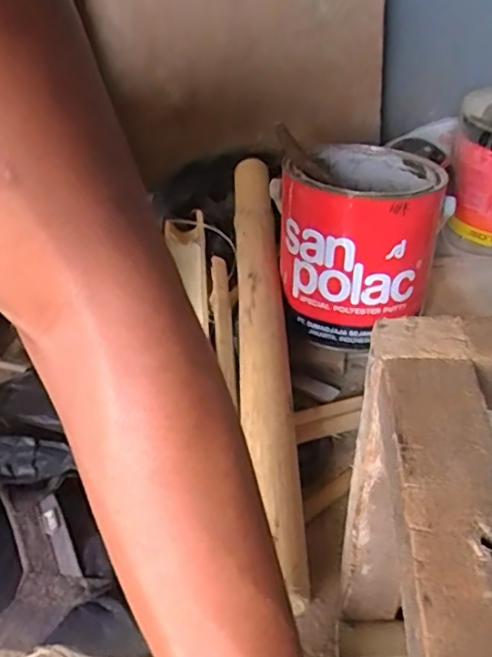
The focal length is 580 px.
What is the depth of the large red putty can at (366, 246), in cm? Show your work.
Edges: (366, 144), (366, 350)
Actual size ≈ 20.3 cm
Apparent size = 350 - 144 = 206 px
Distance from the camera = focal length · actual size / apparent size = 580 · 20.3 / 206 = 57.2 cm
